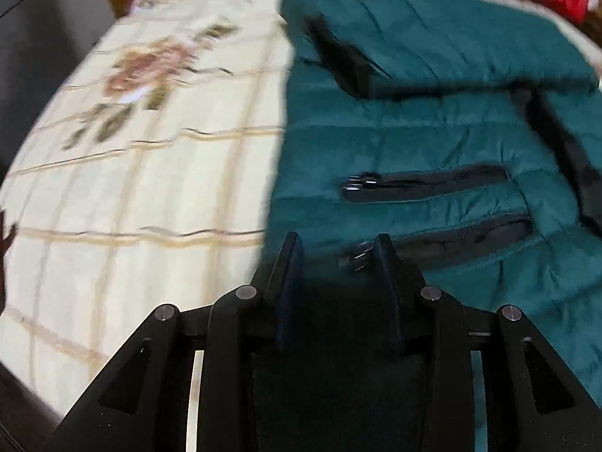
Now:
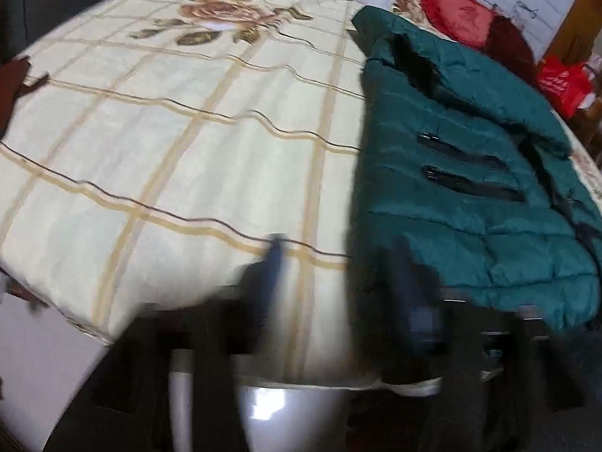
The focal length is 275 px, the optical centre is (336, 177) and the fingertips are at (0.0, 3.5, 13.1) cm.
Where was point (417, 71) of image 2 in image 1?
[342, 65]
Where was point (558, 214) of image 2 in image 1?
[589, 233]
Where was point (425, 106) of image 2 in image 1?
[358, 120]
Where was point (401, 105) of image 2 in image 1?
[315, 138]
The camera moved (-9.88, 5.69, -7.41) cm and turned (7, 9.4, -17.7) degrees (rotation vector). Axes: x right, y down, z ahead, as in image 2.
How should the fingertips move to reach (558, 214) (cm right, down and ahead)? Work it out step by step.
Same point in image 1: (589, 233)
Lens distortion: too large to triangulate
Depth by eye ≈ 20.1 cm
Right of the camera ≈ 21.6 cm
Down from the camera ≈ 3.6 cm
From the fingertips = (right, down, depth) − fingertips = (21.6, 3.6, 20.1) − (0.0, 3.5, 13.1) = (21.6, 0.1, 7.0) cm
Between the fingers? no
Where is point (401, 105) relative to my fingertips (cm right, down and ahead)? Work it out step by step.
Same point in image 1: (315, 138)
Lens distortion: small
Without the rotation = (315, 138) rotated by (-7, -9.4, 17.7) degrees = (278, 159)
Parallax in x = 278 − 401 = -123 px
Pixels from centre = 278 − 336 = -58 px
Depth = (focal length × move right − pixels from centre × move ahead) / parallax = (275 × (-9.88) − (-58) × (-7.41)) / (-123) = (-2717 − 429.78) / (-123) = -3146.78 / (-123) = 25.6 cm
Right of the camera ≈ 6.3 cm
Down from the camera ≈ -7.0 cm
From the fingertips = (right, down, depth) − fingertips = (6.3, -7.0, 25.6) − (0.0, 3.5, 13.1) = (6.3, -10.5, 12.5) cm
Between the fingers? no
